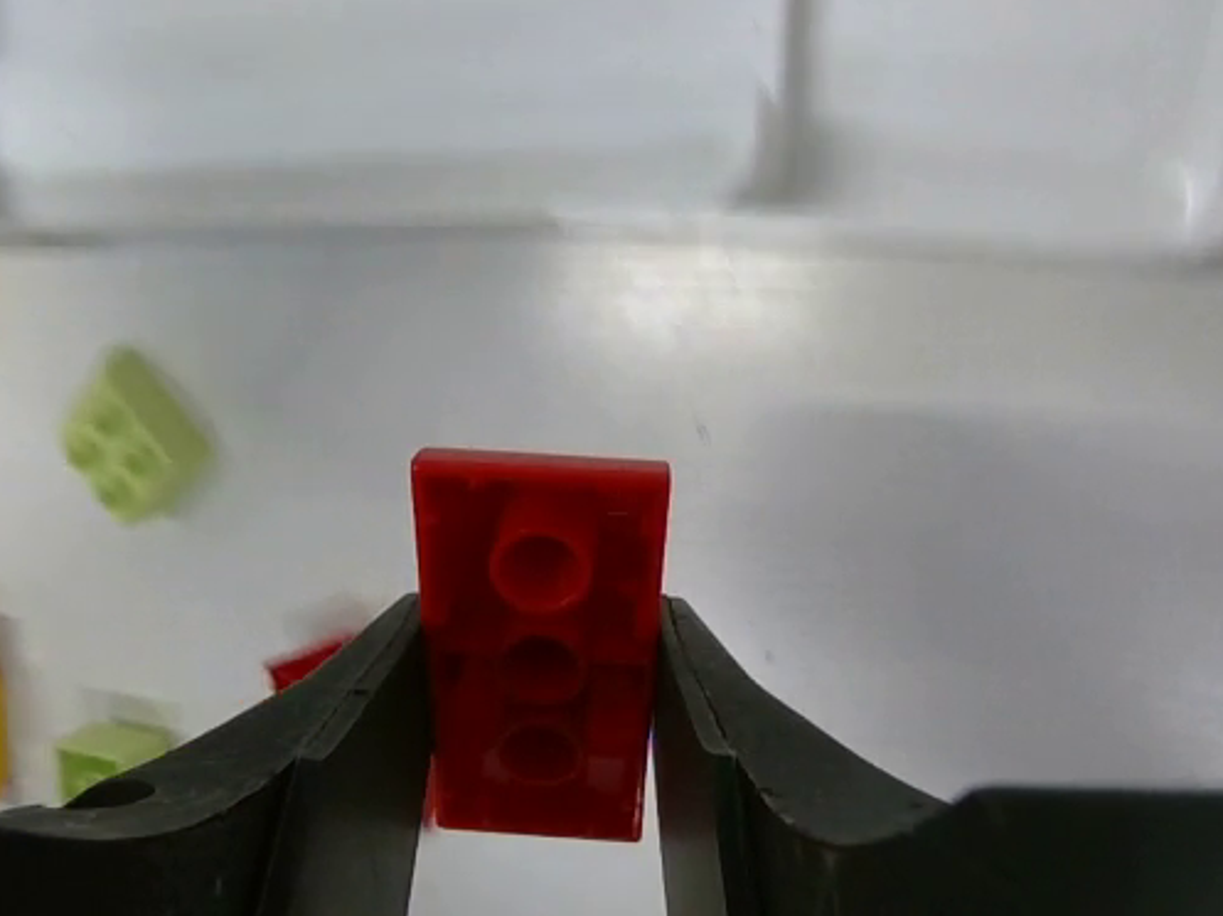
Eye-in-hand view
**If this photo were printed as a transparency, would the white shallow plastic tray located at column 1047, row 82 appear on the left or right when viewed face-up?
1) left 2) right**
2

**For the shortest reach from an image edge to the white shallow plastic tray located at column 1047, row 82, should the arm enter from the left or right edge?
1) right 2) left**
1

